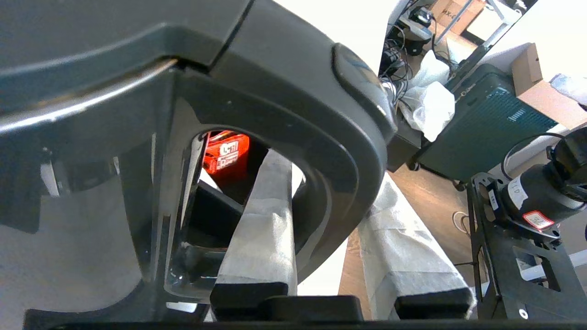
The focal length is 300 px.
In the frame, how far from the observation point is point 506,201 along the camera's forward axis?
46.2 cm

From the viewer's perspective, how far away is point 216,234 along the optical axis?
0.27 metres

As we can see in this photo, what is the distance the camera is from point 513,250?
1.442 feet

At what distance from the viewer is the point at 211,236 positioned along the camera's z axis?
27.5 cm

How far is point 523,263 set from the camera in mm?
430

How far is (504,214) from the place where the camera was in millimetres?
457
